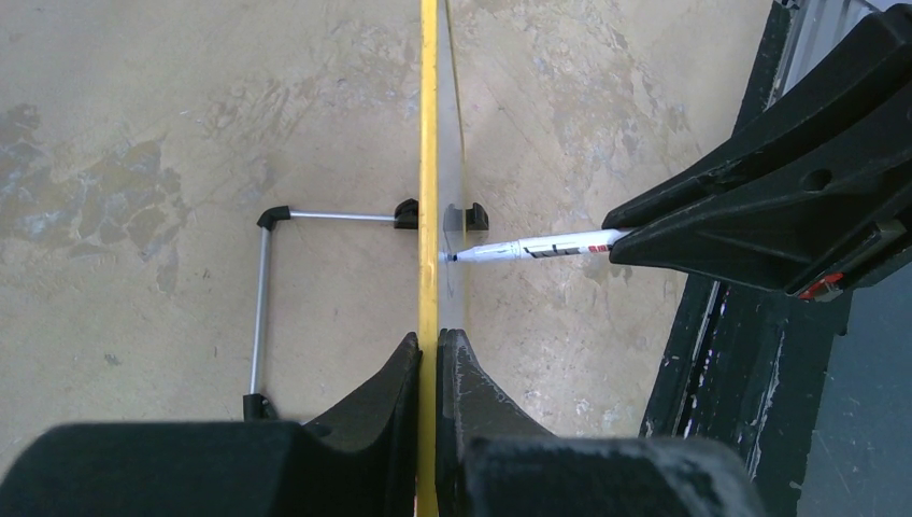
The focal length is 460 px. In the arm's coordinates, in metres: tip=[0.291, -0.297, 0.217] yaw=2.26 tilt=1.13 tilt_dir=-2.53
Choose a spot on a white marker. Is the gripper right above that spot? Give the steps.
White marker: at (584, 242)
Going straight down, the gripper lands at: (403, 370)
Gap right in the image ≈ 0.071 m
Gap up in the image ≈ 0.049 m
Image right, in the arm's axes = (cos(yaw), sin(yaw)) = (cos(2.26), sin(2.26)) = (-0.636, 0.772)
Image up, in the arm's axes = (-sin(yaw), cos(yaw)) = (-0.772, -0.636)
Move = gap right · image right + gap up · image up = 0.071 · (-0.636, 0.772) + 0.049 · (-0.772, -0.636) = (-0.083, 0.024) m
Target = tip + move = (0.291, -0.297) + (-0.083, 0.024) = (0.208, -0.273) m
Distance to move = √((-0.083)² + 0.024²) = 0.086 m
Lined up (within 0.02 m)? 0.086 ≥ 0.02, so no
